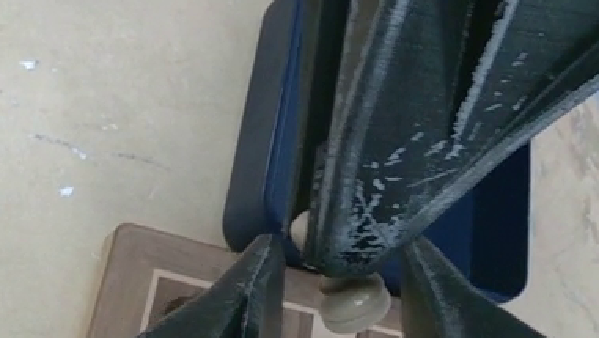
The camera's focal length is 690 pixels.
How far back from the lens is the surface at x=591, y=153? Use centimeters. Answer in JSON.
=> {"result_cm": 58.1}
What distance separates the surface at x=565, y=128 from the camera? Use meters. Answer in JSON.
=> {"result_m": 0.572}
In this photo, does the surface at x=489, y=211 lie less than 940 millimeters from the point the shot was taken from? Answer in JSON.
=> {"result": true}
